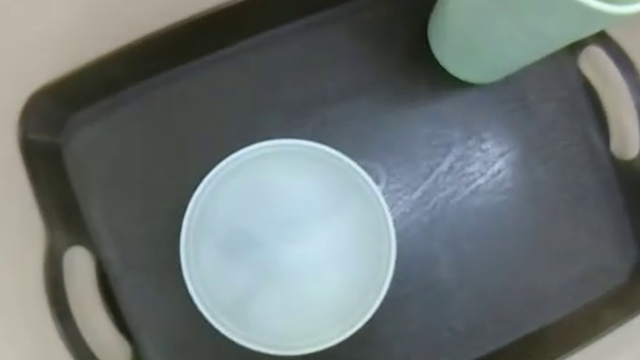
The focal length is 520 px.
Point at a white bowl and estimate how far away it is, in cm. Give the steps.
Location: (288, 245)
Edge pixels: (288, 138), (288, 356)
Apparent size = 356 - 138 = 218 px
Real size: about 12.7 cm
Depth = focal length * real size / apparent size = 520 * 12.7 / 218 = 30.3 cm
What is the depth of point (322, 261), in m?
0.307
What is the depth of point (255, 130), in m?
0.324
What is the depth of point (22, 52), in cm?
30.8
